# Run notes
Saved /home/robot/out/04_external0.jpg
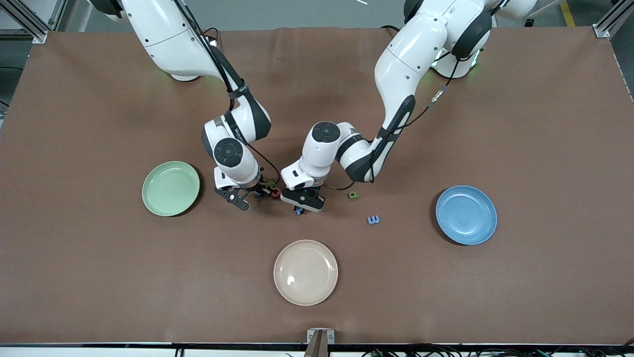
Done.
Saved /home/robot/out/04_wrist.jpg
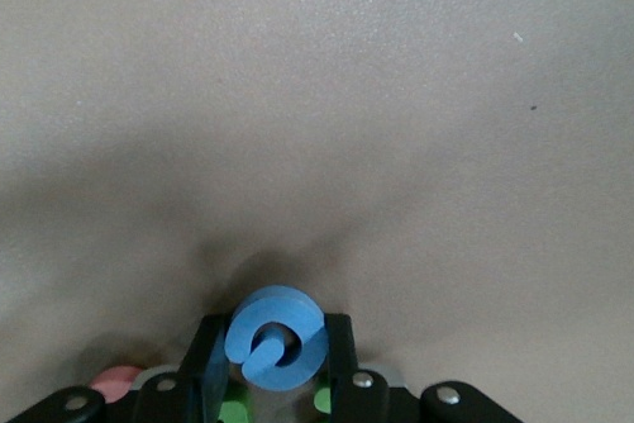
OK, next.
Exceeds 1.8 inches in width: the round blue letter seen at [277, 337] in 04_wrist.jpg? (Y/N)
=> N
